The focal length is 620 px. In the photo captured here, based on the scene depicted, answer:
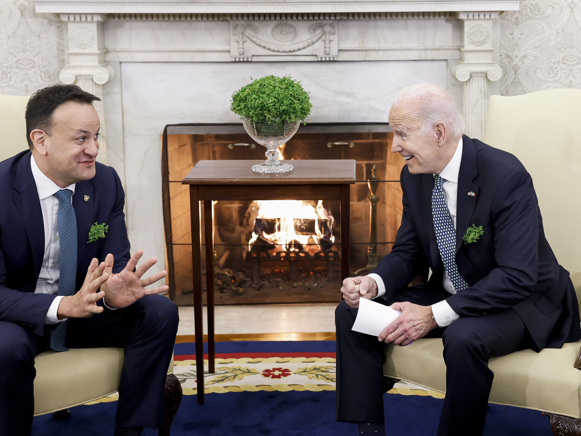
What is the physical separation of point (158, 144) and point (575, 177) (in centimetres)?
225

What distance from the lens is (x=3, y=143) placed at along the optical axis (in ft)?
7.32

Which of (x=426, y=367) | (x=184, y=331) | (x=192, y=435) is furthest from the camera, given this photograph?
(x=184, y=331)

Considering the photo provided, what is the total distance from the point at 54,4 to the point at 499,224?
8.32ft

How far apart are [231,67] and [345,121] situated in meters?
0.71

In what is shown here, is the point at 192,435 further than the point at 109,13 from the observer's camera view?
No

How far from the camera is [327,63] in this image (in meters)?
3.47

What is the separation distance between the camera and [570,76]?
343 centimetres

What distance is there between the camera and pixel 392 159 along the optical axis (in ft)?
11.9

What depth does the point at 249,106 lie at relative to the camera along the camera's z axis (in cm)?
230

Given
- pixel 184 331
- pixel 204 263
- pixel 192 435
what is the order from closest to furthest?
pixel 192 435 → pixel 184 331 → pixel 204 263

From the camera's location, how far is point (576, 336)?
1.90 m

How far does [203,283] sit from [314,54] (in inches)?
60.5

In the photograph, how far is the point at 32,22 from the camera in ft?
11.0

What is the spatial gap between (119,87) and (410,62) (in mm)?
1631

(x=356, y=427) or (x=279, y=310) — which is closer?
(x=356, y=427)

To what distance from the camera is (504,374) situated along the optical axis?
1.73 metres

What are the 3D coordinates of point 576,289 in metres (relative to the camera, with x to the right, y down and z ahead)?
(0.98, 0.24, 2.16)

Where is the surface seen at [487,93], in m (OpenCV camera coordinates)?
(1.07, -0.67, 3.39)

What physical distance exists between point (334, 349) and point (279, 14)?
5.84 feet

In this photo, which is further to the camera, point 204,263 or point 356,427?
point 204,263

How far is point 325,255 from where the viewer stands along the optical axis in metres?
3.74

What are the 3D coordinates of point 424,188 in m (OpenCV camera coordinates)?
(0.44, -0.10, 2.07)
